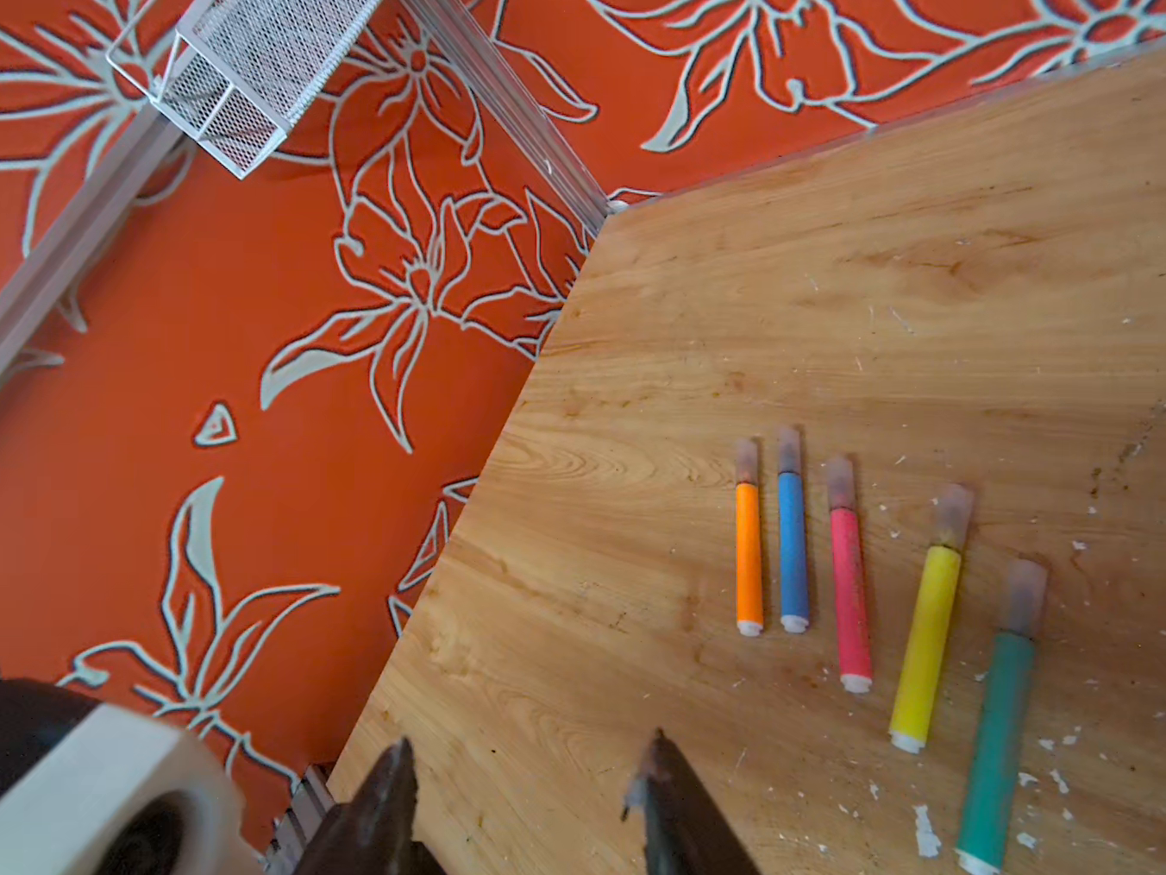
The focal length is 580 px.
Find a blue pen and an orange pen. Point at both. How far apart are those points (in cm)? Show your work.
Blue pen: pixel (792, 496), depth ≈ 38.4 cm
Orange pen: pixel (751, 612), depth ≈ 36.4 cm
Offset in the image plane ≈ 7.5 cm
Depth offset = 38.4 - 36.4 = 2.0 cm
Straight-line distance = √(offset in the image plane² + depth offset²) = √(7.5² + 2.0²) = 7.8 cm
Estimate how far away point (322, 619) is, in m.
0.624
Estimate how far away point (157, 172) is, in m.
0.507
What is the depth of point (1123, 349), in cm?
30.8
